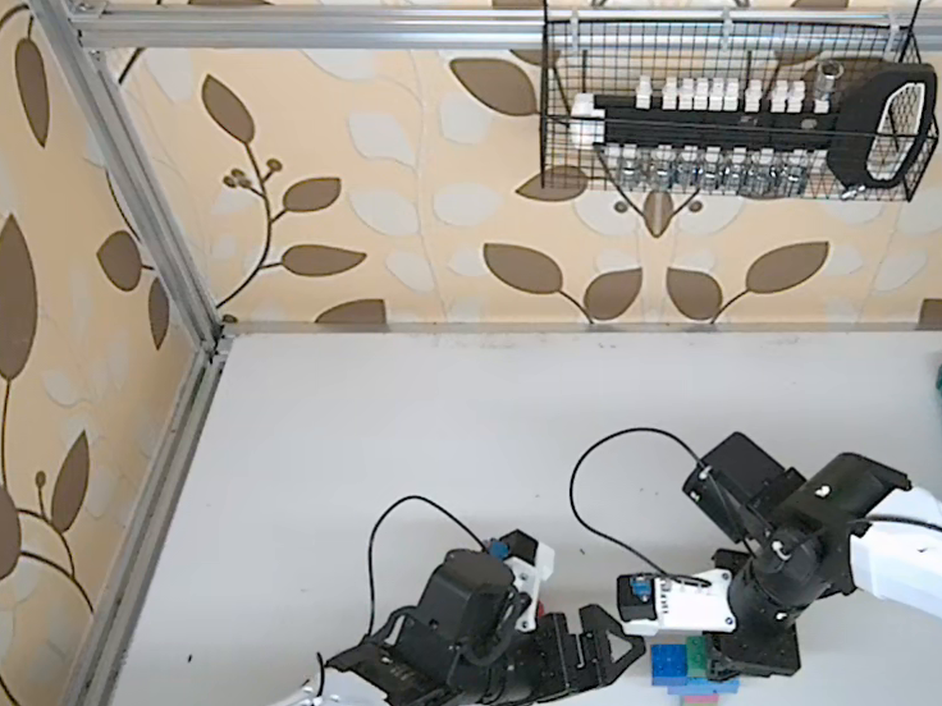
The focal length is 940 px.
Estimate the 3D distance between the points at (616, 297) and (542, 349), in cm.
11.8
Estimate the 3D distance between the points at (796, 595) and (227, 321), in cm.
91.1
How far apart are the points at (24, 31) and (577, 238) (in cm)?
60.0
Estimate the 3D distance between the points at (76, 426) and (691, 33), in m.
0.76
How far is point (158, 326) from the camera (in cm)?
117.0
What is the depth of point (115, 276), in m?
1.06
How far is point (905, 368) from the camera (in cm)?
117.0
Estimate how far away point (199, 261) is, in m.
1.20
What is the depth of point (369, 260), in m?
1.19
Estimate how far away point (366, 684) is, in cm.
62.9
